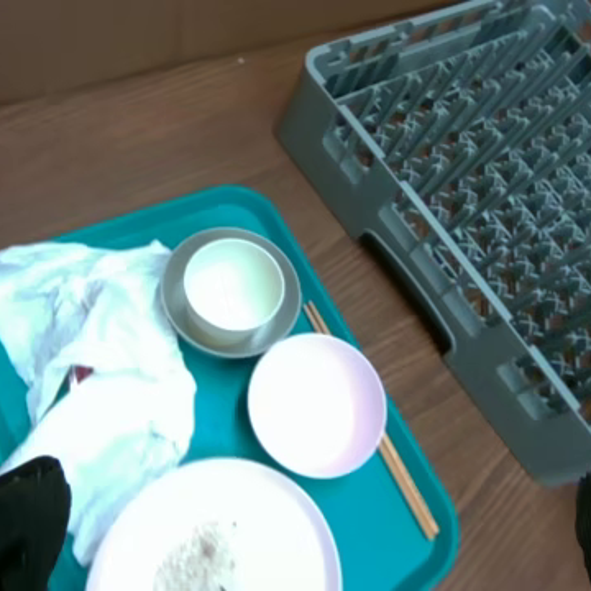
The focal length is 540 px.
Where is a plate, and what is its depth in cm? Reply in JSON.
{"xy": [222, 491], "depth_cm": 42.5}
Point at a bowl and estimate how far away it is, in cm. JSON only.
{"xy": [317, 393], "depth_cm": 45.9}
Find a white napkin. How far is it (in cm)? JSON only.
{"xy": [69, 302], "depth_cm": 42.3}
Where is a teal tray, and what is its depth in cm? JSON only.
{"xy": [391, 558], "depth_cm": 45.6}
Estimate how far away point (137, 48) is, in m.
0.538
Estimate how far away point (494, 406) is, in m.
0.528
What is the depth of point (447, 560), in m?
0.459
